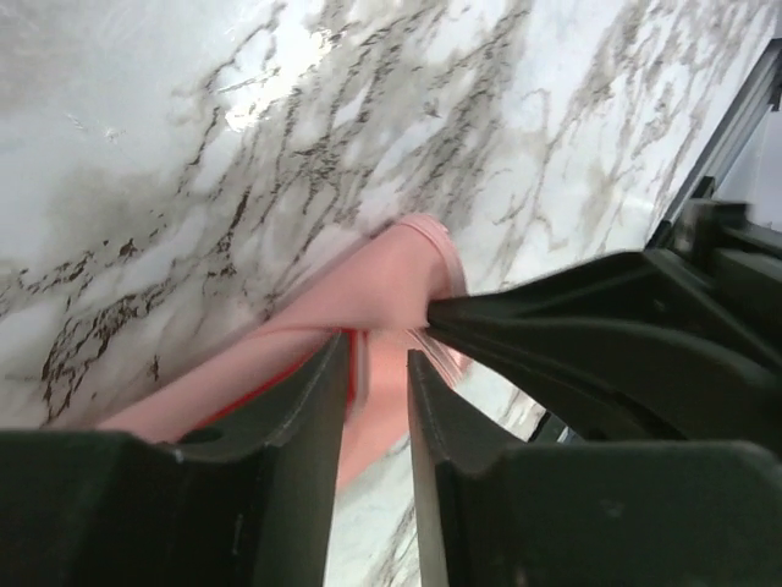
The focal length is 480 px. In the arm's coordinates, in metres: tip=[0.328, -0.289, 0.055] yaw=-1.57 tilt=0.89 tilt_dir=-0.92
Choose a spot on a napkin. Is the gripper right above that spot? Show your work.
Napkin: at (385, 285)
Spot straight below the gripper: (342, 343)
Gap right in the image ≈ 0.018 m
Gap up in the image ≈ 0.016 m
Image right, in the arm's axes = (cos(yaw), sin(yaw)) = (cos(-1.57), sin(-1.57)) = (0.001, -1.000)
Image up, in the arm's axes = (-sin(yaw), cos(yaw)) = (1.000, 0.001)
Move = gap right · image right + gap up · image up = 0.018 · (0.001, -1.000) + 0.016 · (1.000, 0.001) = (0.016, -0.018) m
Goal = tip + move = (0.328, -0.289) + (0.016, -0.018) = (0.344, -0.307) m
Distance to move = √(0.016² + (-0.018)²) = 0.024 m
Lined up (within 0.02 m)? 0.024 ≥ 0.02, so no
